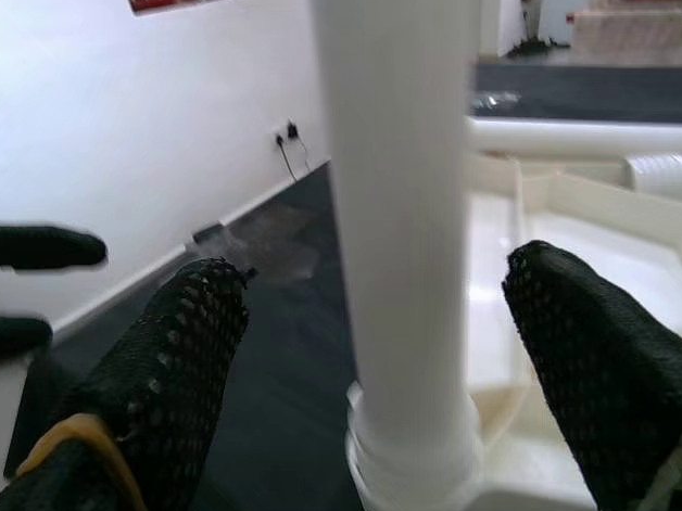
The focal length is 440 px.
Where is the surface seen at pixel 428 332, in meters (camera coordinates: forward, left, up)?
(0.123, -0.025, -0.022)

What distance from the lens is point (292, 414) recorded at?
0.733 feet

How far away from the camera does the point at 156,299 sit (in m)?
0.08

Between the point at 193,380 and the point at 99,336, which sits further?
the point at 99,336

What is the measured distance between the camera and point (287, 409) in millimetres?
227

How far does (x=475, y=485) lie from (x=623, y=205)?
22.9cm

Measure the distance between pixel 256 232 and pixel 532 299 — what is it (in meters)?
0.31

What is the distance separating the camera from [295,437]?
21.3 centimetres

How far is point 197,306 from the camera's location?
7.8 cm

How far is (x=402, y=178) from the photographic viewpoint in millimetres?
103

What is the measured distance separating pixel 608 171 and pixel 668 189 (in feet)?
0.13

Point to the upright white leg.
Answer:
(400, 212)

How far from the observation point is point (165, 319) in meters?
0.07

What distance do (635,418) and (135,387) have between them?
69mm

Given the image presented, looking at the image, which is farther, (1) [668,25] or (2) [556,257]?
(1) [668,25]

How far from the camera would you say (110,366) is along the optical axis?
0.06 meters

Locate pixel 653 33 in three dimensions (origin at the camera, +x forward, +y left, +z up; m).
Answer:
(0.916, -0.655, 0.467)

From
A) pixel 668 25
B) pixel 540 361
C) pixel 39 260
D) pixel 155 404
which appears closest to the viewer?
pixel 155 404
